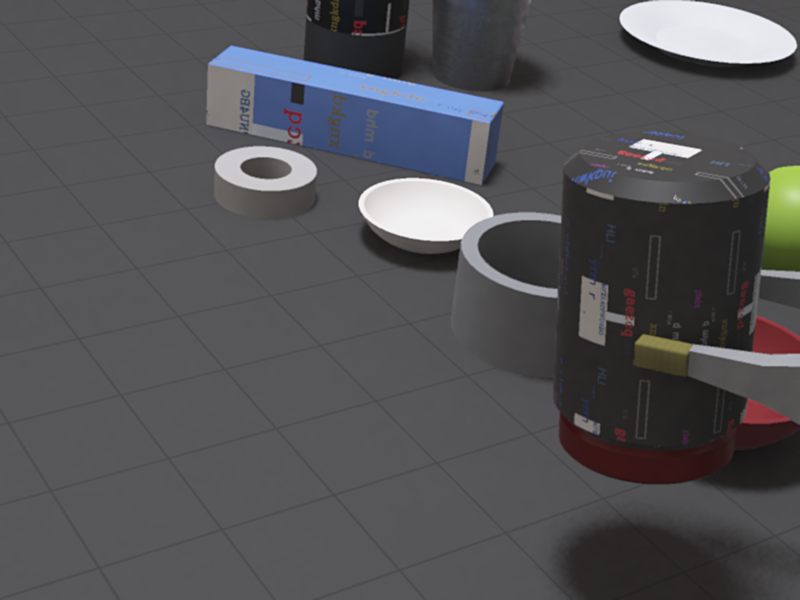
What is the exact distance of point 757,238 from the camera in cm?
52.3

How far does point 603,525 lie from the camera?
0.63m

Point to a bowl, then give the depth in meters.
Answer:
(422, 213), 0.872 meters

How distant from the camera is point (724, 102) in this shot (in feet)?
3.59

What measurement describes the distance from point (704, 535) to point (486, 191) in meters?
0.34

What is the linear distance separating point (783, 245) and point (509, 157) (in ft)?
0.72

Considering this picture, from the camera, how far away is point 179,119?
970mm

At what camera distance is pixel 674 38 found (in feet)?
3.94

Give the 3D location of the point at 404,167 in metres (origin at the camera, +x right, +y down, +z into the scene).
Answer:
(0.003, -0.087, 0.935)

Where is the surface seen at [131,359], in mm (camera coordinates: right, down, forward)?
(-135, 30, 713)

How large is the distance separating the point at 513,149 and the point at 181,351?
34.5cm

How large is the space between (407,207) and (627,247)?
0.37 m

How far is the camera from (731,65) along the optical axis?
1162 millimetres

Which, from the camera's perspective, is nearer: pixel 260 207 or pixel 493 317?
pixel 493 317

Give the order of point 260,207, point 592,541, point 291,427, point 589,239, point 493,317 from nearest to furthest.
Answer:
point 589,239 < point 592,541 < point 291,427 < point 493,317 < point 260,207

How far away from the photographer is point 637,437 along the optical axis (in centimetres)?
53.9

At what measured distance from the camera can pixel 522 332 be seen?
723mm

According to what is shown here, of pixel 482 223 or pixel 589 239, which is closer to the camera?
pixel 589 239
